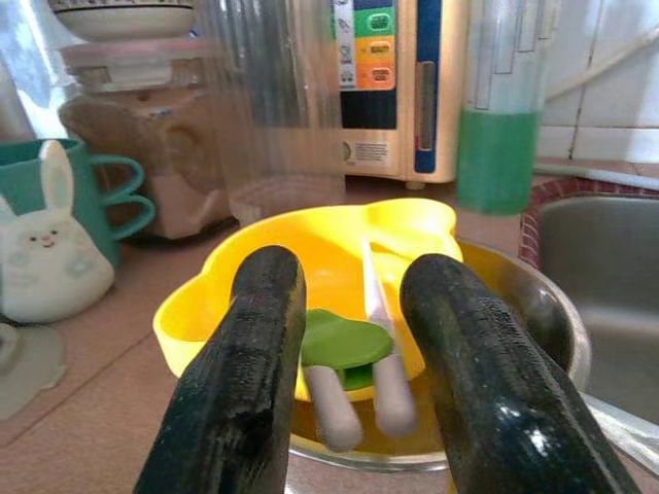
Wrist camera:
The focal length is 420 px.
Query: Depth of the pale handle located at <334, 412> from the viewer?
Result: 3.4 inches
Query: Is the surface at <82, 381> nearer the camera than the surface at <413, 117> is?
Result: yep
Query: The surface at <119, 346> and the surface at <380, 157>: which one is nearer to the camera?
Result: the surface at <119, 346>
